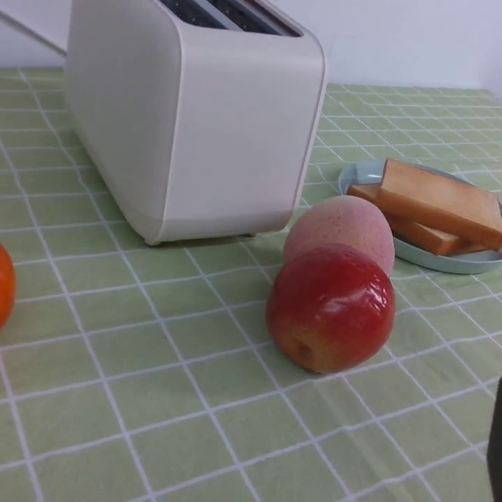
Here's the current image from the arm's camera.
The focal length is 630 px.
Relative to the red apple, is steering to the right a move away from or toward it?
Toward.
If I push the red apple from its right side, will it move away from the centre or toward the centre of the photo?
Toward the centre.
